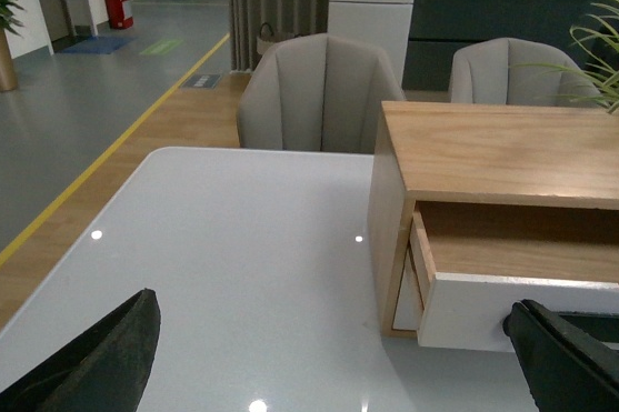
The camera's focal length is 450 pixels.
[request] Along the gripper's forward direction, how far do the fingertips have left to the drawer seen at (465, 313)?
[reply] Approximately 18.9 centimetres.
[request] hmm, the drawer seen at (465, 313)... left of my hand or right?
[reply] For the drawer seen at (465, 313), it's right.
